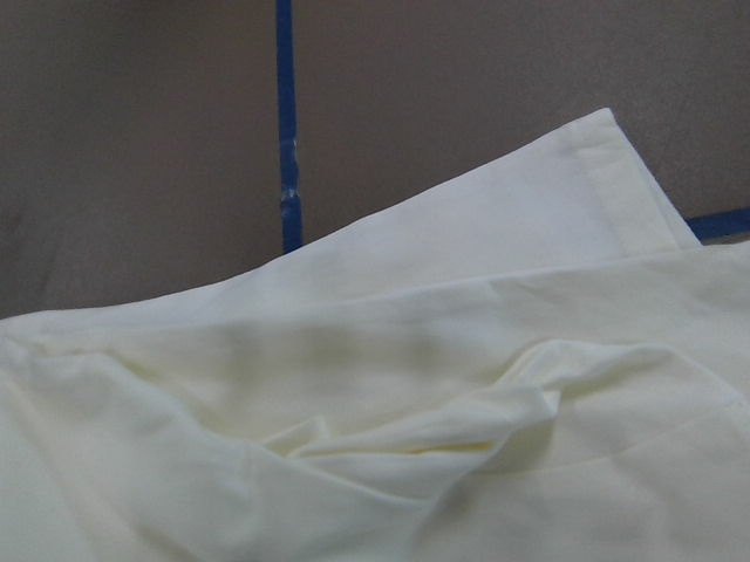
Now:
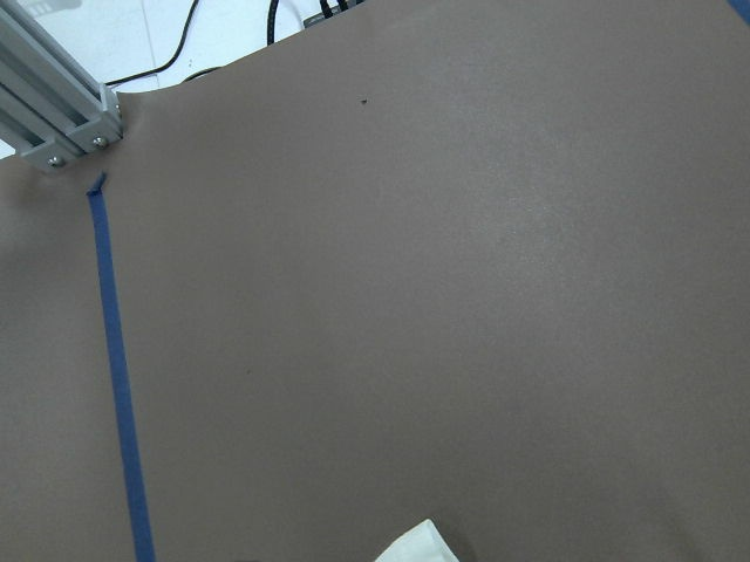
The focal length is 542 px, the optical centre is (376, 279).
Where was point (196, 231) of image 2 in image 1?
out of view
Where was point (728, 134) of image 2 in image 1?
out of view
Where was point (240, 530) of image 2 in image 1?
[376, 92]
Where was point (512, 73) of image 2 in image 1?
out of view
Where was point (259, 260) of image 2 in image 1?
out of view
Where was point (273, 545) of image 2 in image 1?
[406, 101]
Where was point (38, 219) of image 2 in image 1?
out of view
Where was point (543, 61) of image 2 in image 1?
out of view
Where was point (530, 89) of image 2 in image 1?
out of view
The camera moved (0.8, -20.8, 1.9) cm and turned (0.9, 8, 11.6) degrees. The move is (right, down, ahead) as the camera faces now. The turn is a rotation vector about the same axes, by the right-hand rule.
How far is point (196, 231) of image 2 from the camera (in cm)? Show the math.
Match in image 1: out of view, so can't triangulate
Estimated depth ≈ 33.0 cm
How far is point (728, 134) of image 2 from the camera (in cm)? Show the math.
Match in image 1: out of view, so can't triangulate
Estimated depth ≈ 27.7 cm
